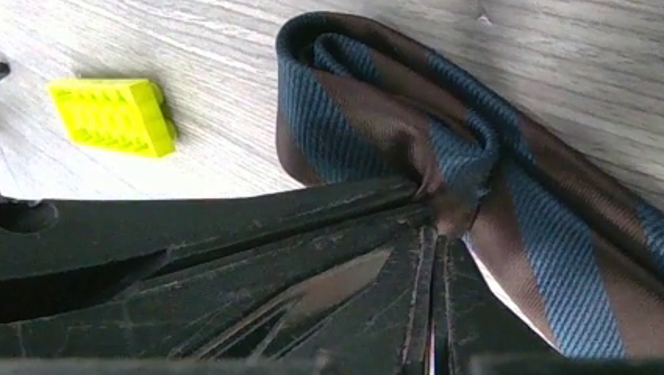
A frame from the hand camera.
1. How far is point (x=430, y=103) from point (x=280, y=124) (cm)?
around 4.0 centimeters
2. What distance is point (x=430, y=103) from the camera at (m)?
around 0.155 meters
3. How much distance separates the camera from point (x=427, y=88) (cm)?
around 15.7 centimeters
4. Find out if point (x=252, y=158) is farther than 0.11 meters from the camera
yep
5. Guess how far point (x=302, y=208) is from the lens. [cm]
around 14.3 centimeters
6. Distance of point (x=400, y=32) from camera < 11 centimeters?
nope
